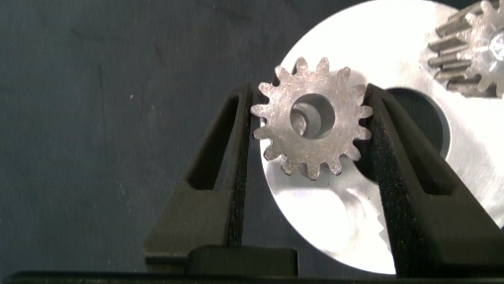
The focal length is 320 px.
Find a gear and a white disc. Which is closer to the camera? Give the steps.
Gear: pixel (303, 139), depth: about 10.8 cm
White disc: pixel (372, 38), depth: about 16.2 cm
Depths: 10.8 < 16.2
Closer: gear
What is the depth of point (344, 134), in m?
0.108
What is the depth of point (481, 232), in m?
0.069
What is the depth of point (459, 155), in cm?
16.4
